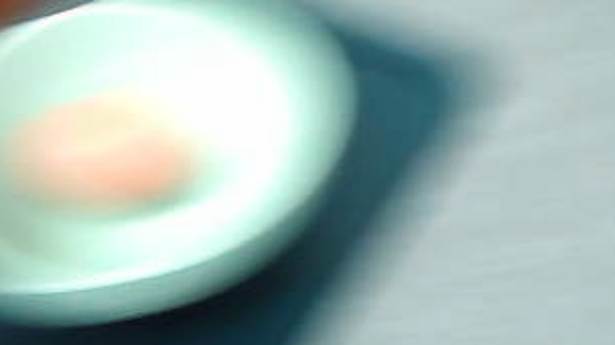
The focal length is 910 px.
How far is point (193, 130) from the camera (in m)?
0.352
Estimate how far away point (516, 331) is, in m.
0.349
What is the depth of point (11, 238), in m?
0.338
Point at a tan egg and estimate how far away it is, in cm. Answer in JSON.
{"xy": [100, 153], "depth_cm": 35.9}
